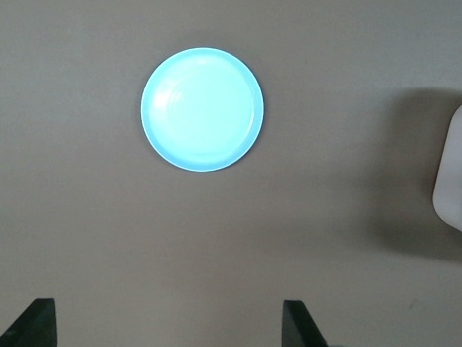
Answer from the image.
Could you tell me whether the light blue plate would fit into a gap 8.6 centimetres wide?
[1] No
[2] Yes
-> [1]
From the camera, how far is the light blue plate?
[1] 59.0 centimetres
[2] 124.6 centimetres
-> [1]
